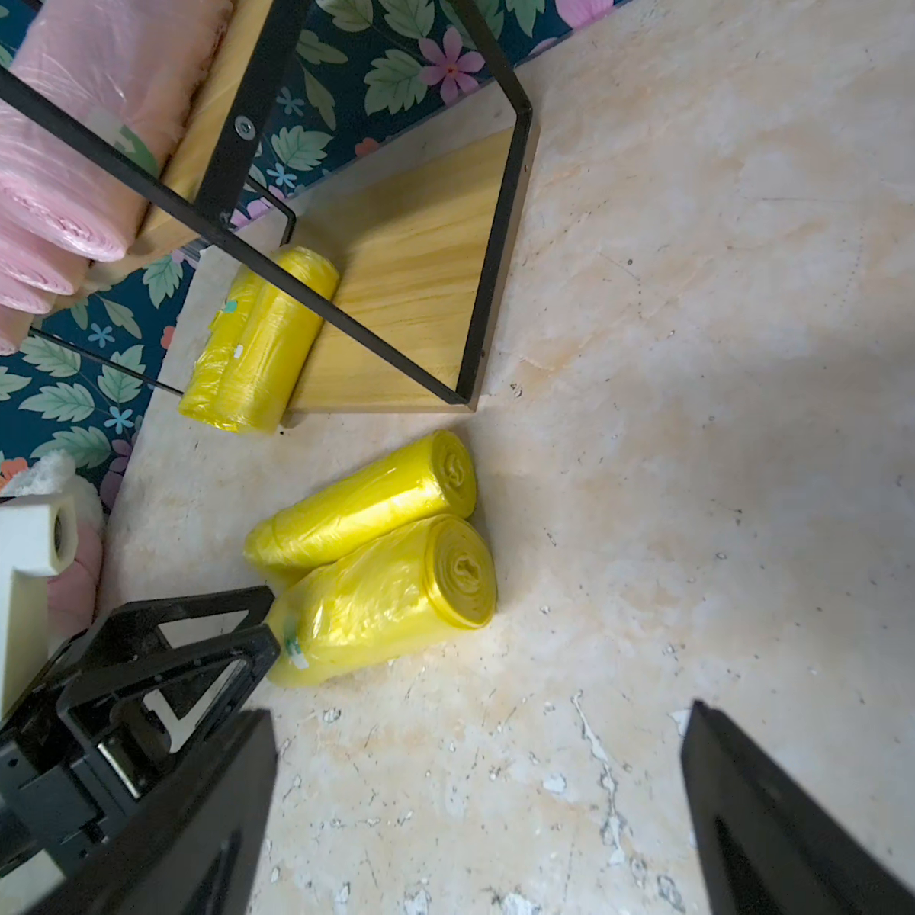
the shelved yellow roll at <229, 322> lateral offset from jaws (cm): 20.1 to the left
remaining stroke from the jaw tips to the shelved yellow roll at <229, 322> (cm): 36.2
